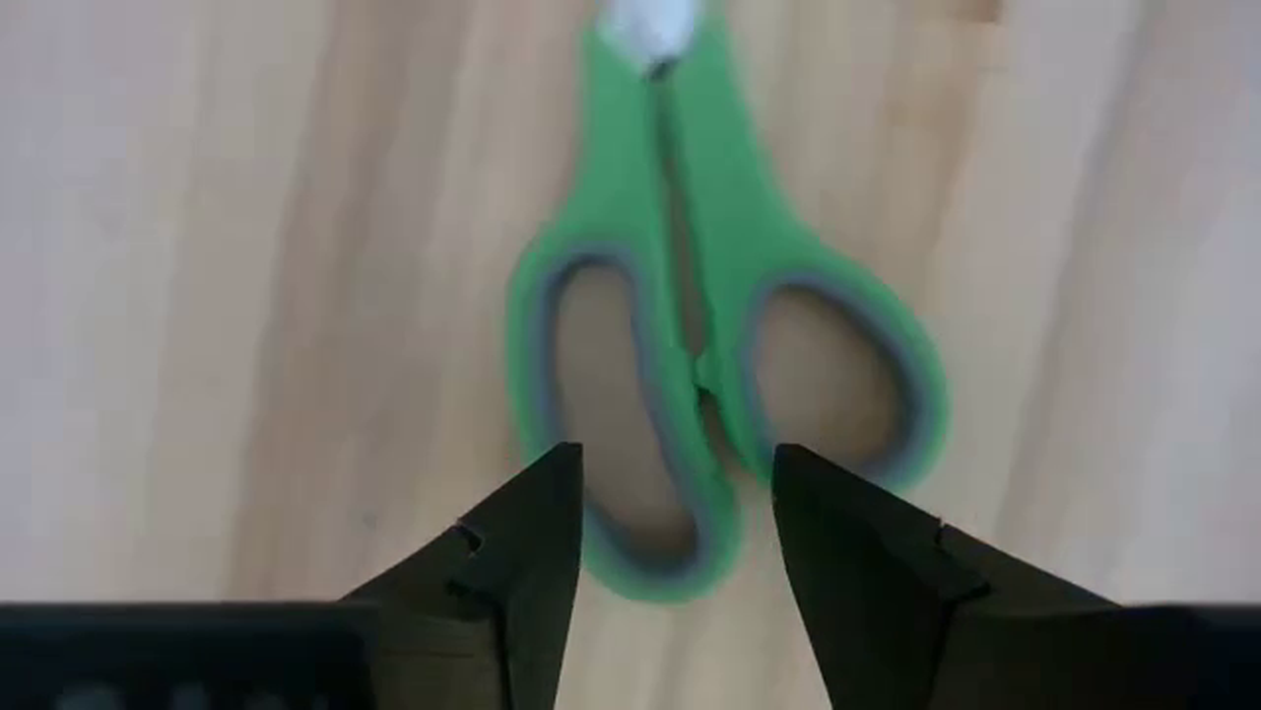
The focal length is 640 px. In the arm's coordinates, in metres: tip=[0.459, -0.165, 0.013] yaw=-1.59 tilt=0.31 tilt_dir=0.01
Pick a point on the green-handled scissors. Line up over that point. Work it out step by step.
Green-handled scissors: pixel (765, 221)
Going straight down, the gripper lands at: (683, 461)
Error right in the picture ≈ 0.013 m
Error up in the picture ≈ 0.043 m
Picture right, in the arm's axes = (cos(yaw), sin(yaw)) = (cos(-1.59), sin(-1.59)) = (-0.019, -1.000)
Picture up, in the arm's axes = (-sin(yaw), cos(yaw)) = (1.000, -0.019)
Move = error right × picture right + error up × picture up = 0.013 × (-0.019, -1.000) + 0.043 × (1.000, -0.019) = (0.043, -0.014) m
Goal = tip + move = (0.459, -0.165) + (0.043, -0.014) = (0.502, -0.179) m
Length of the move = √(0.043² + (-0.014)²) = 0.045 m
Lined up before the move (within 0.02 m)? 0.045 ≥ 0.02, so no
